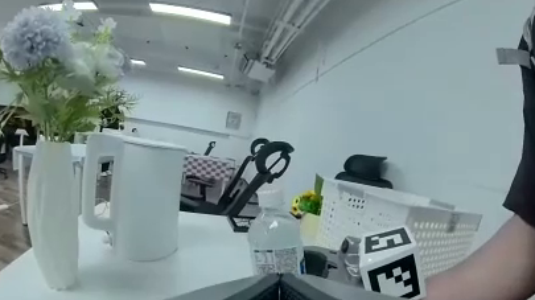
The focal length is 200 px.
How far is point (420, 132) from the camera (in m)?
1.029
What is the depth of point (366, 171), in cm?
125.6
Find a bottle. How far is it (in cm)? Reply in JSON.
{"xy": [274, 234], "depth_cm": 22.7}
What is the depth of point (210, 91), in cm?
578.4
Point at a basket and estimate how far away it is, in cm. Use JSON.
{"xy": [356, 210], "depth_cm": 35.5}
